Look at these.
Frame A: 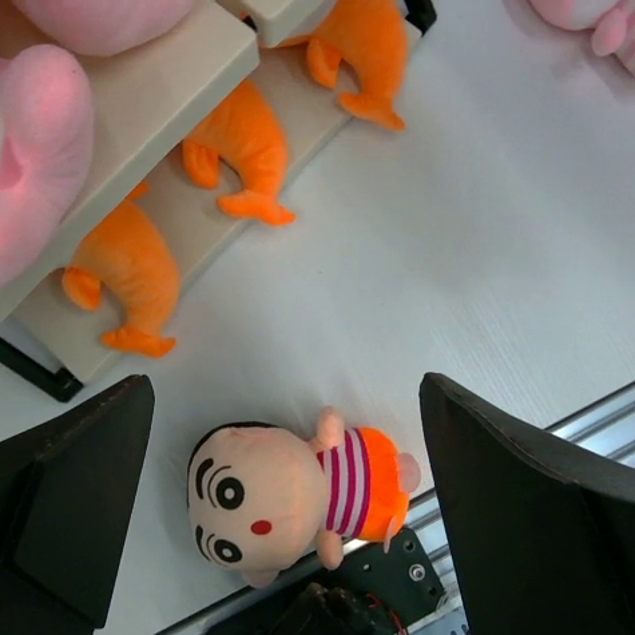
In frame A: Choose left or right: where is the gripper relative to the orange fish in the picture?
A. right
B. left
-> A
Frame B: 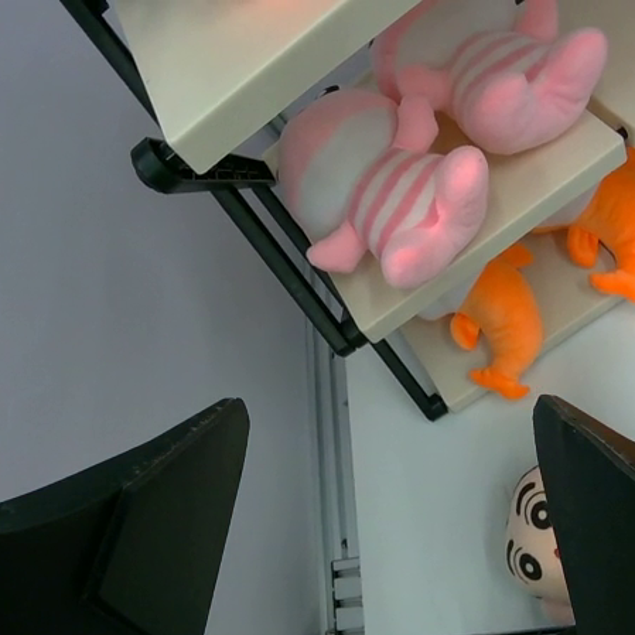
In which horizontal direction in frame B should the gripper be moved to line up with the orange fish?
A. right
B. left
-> A
